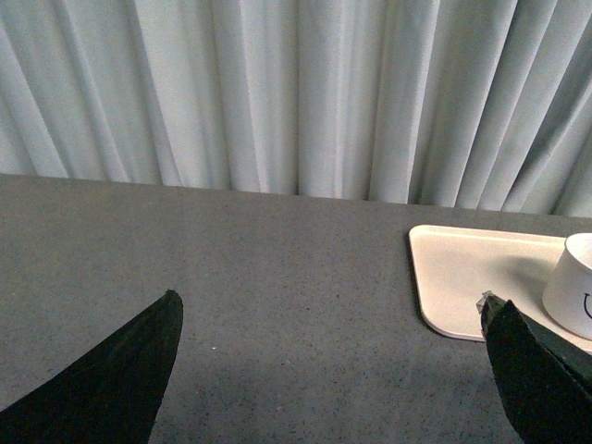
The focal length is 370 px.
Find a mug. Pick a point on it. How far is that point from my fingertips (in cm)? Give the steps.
Where the fingertips would meet: at (328, 305), depth: about 10.2 cm
Mug: at (568, 290), depth: about 37.9 cm
Ahead = object depth - fingertip depth = 37.9 - 10.2 = 27.7 cm
Right of the fingertips: about 27.4 cm
Down from the fingertips: about 4.4 cm
Distance = sqrt(ahead^2 + right^2 + down^2) = sqrt(27.7^2 + 27.4^2 + 4.4^2) = 39.2 cm
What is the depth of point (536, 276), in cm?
49.0
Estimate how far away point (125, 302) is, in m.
0.440
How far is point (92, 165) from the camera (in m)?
0.732
